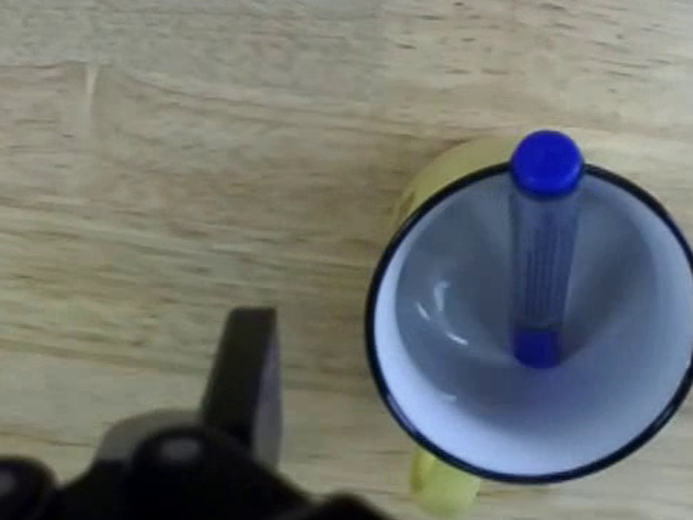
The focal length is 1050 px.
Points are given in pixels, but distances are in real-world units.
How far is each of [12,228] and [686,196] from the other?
0.801ft

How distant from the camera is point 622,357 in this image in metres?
0.346

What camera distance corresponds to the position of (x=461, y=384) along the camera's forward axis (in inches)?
14.06

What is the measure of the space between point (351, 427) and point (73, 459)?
10.8 cm

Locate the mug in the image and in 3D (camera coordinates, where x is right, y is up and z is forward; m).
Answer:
(646, 393), at (0.091, -0.040, 0.317)

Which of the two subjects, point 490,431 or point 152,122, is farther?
point 152,122

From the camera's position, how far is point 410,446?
1.323 ft

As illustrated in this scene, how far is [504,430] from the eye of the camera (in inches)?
12.92

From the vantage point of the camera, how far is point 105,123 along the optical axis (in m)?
0.374

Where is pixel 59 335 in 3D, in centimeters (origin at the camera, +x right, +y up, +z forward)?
(-10.7, -2.8, 39.7)

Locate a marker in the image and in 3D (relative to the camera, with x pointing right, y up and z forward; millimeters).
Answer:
(544,254), at (55, 2, 291)

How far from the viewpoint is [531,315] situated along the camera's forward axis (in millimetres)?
334

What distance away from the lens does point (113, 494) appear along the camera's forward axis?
115mm

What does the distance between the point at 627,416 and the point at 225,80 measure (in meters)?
0.176

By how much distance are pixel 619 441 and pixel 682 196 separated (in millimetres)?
106

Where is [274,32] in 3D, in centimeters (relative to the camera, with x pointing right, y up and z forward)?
(-2.5, 7.9, 36.3)

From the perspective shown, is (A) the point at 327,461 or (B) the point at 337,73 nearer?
(B) the point at 337,73

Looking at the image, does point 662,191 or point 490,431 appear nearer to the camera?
point 490,431

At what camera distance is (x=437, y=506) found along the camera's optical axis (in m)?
0.332
